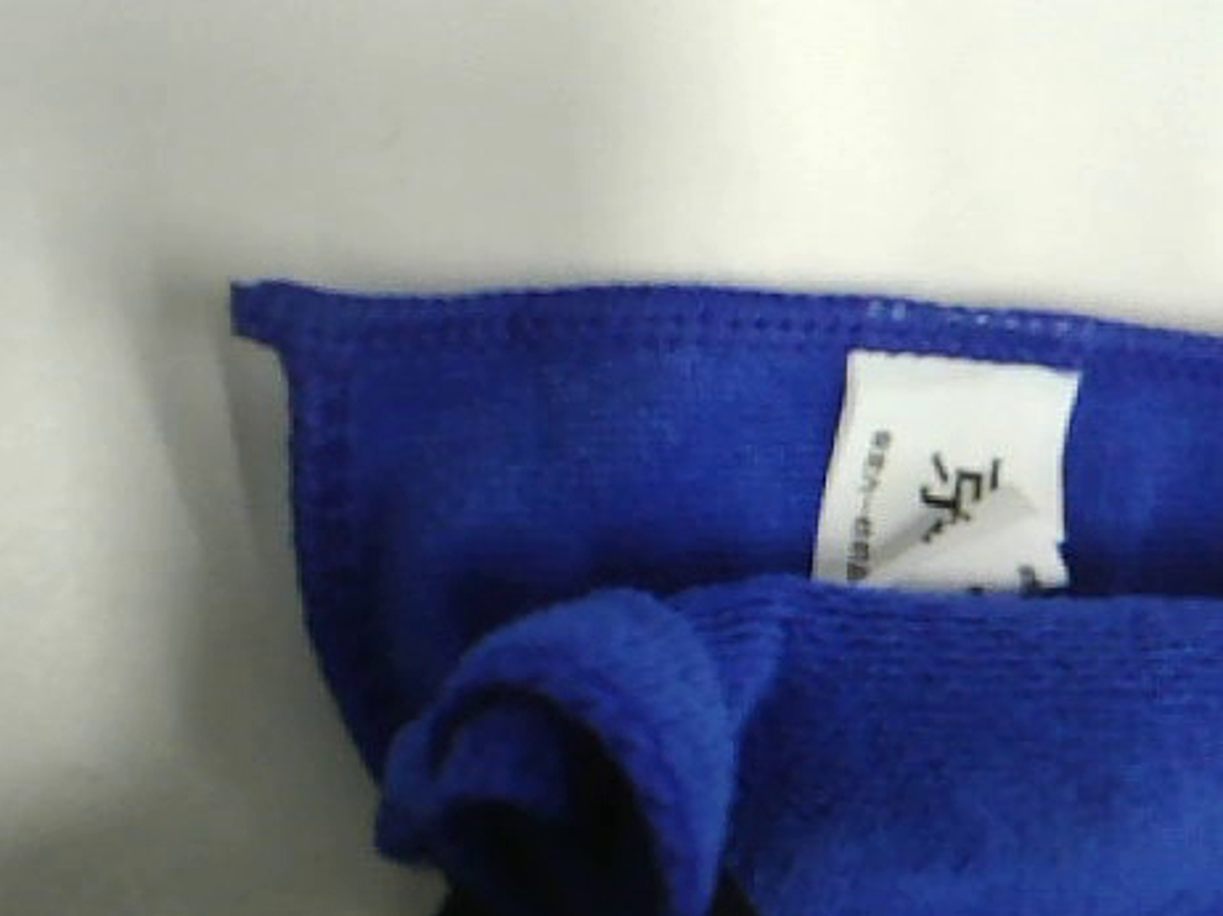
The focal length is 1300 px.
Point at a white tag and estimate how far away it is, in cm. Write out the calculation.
Location: (941, 501)
Edges: (938, 588), (956, 359)
Size in pixels = √((956 − 938)² + (588 − 359)²) = 230 px
Actual size ≈ 2.4 cm
Depth = focal length × actual size ÷ size in pixels = 1300 × 2.4 ÷ 230 = 13.6 cm
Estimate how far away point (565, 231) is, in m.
0.124
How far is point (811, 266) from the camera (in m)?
0.130
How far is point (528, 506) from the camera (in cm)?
12.6
